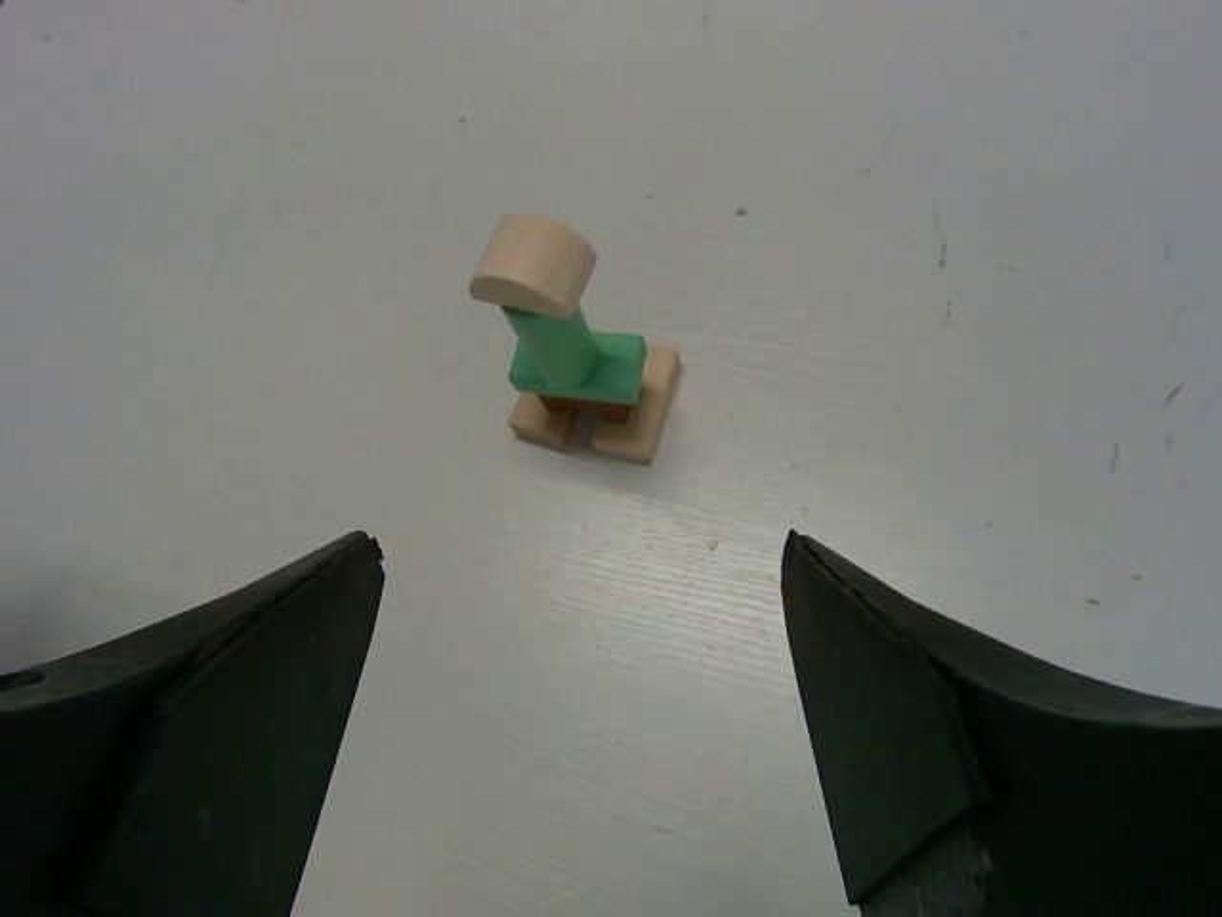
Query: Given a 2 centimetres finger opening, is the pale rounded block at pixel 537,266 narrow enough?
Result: nope
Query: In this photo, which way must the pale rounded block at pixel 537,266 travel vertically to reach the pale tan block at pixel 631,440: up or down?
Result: down
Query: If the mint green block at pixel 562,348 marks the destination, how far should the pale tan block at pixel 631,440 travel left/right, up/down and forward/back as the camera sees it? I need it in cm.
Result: left 3.0 centimetres / up 3.5 centimetres / back 6.5 centimetres
